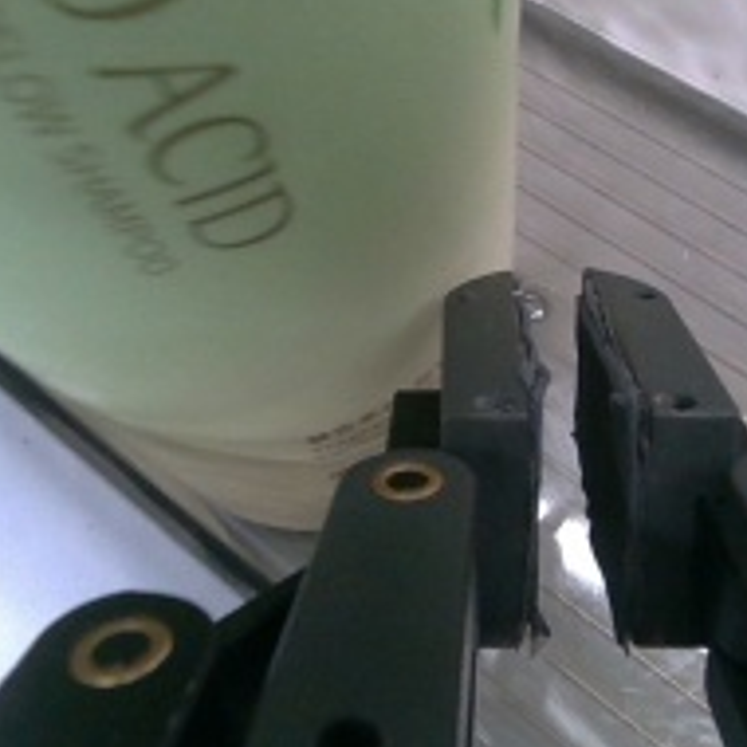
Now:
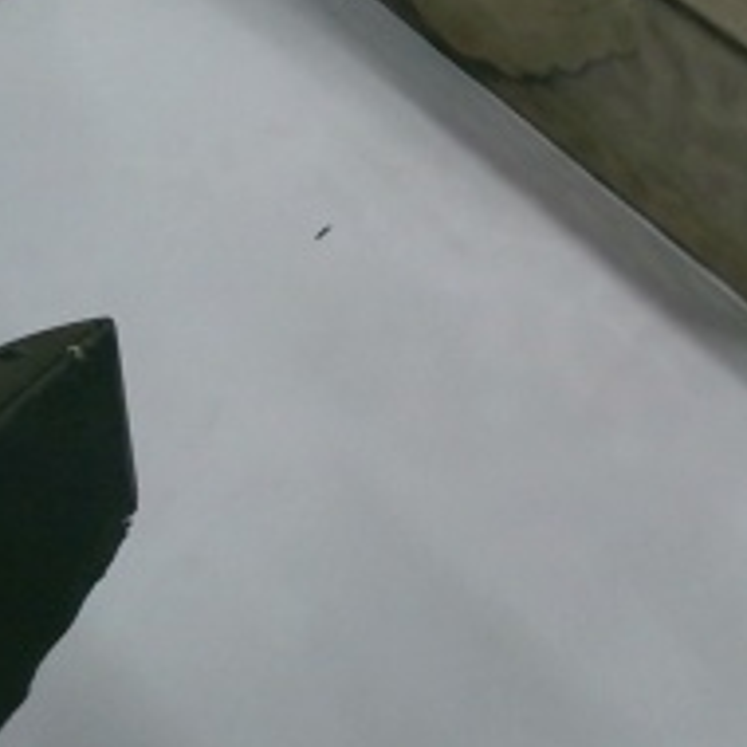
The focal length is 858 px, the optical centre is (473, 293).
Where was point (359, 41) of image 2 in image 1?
[71, 493]
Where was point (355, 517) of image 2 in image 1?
out of view
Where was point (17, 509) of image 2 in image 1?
on the gripper
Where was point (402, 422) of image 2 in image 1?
out of view
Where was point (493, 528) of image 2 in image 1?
out of view
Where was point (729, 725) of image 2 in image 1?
out of view
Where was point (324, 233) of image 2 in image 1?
out of view
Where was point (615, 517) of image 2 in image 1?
out of view
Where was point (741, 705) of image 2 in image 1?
out of view
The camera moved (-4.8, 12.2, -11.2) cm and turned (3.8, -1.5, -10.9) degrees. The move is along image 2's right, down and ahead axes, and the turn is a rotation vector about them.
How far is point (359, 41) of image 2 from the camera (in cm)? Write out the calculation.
Match in image 1: (71, 493)
Lens distortion: small
Without the rotation = (71, 493) rotated by (-3.8, 1.5, 10.9) degrees = (56, 472)
Parallax in y = 472 - 41 = 431 px
Pixels from centre = 472 - 293 = 179 px
Depth = (focal length × move down - pixels from centre × move ahead) / parallax = (858 × 12.2 - 179 × (-11.2)) / 431 = (10467.6 - (-2004.8)) / 431 = 12472.4 / 431 = 28.9 cm
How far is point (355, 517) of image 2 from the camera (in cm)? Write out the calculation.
Match in image 1: out of view, so can't triangulate
Estimated depth ≈ 21.0 cm
